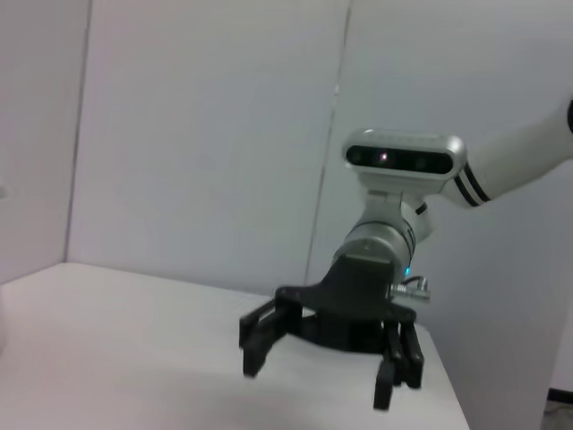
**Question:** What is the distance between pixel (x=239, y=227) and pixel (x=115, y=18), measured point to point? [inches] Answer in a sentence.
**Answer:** Going straight from pixel (x=239, y=227) to pixel (x=115, y=18) covers 14.6in.

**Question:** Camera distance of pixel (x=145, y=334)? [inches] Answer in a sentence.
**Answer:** The z-distance from the camera to pixel (x=145, y=334) is 25.3in.

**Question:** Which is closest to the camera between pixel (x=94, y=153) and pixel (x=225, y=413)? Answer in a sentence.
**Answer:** In the comparison between pixel (x=94, y=153) and pixel (x=225, y=413), the closer to the camera is pixel (x=225, y=413).

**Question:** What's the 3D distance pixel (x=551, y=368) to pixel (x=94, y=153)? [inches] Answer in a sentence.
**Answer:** From pixel (x=551, y=368) to pixel (x=94, y=153) it is 30.8in.

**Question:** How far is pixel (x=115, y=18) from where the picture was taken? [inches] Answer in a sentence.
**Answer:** Judging by eye, pixel (x=115, y=18) is 32.8in from the camera.

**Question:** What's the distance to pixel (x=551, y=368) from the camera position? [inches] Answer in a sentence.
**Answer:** In camera coordinates, pixel (x=551, y=368) has a depth of 33.0in.

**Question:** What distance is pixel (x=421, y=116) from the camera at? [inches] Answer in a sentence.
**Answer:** The distance between the camera and pixel (x=421, y=116) comes out to 32.2in.

